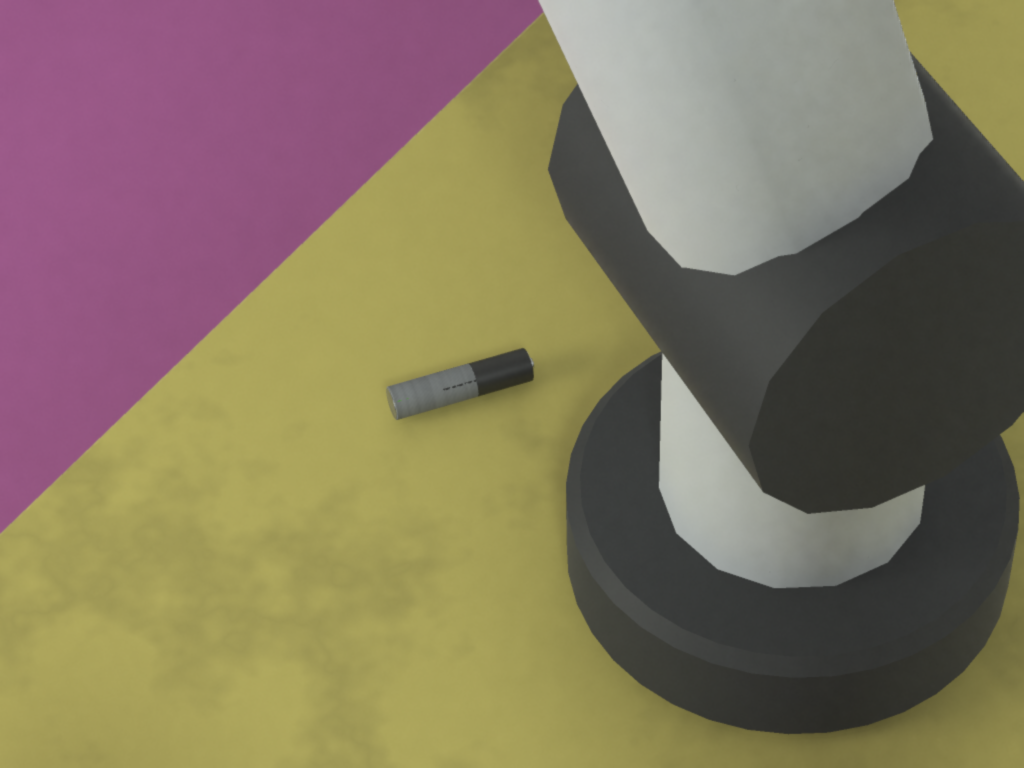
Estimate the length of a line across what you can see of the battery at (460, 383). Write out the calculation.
Physical size ≈ 4.6 cm
Edge pixels: (389, 404), (533, 362)
Size in pixels = √((533 − 389)² + (404 − 362)²) = 150 px
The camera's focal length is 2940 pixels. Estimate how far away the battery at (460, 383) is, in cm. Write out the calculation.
Depth = focal length × physical size ÷ size in pixels = 2940 × 4.6 ÷ 150 = 90.2 cm
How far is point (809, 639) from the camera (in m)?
0.786
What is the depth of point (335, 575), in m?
0.848
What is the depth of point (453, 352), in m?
0.902
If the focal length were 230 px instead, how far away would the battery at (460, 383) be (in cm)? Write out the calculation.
Depth = focal length × physical size ÷ size in pixels = 230 × 4.6 ÷ 150 = 7.1 cm
